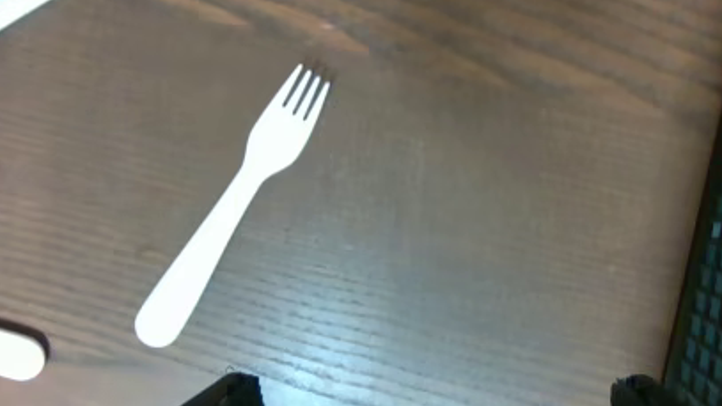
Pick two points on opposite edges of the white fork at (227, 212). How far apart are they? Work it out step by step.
Actual size ≈ 16.3 cm
Opposite edges: (142, 341), (318, 77)
Size in the image = √((318 - 142)² + (341 - 77)²) = 317 px
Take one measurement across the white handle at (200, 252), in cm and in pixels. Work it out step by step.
Actual size ≈ 10.2 cm
Opposite edges: (147, 342), (248, 174)
Size in the image = √((248 - 147)² + (342 - 174)²) = 196 px
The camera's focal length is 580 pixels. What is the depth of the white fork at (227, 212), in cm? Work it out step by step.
Distance = focal length · actual size / size in the image = 580 · 16.3 / 317 = 29.8 cm
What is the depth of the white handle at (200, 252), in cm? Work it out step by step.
Distance = focal length · actual size / size in the image = 580 · 10.2 / 196 = 30.2 cm
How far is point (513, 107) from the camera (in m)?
0.299
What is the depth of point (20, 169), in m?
0.289
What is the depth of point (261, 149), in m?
0.292
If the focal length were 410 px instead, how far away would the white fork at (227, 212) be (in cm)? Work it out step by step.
Distance = focal length · actual size / size in the image = 410 · 16.3 / 317 = 21.1 cm
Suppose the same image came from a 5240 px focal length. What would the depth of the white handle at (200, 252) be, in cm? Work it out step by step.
Distance = focal length · actual size / size in the image = 5240 · 10.2 / 196 = 272.7 cm
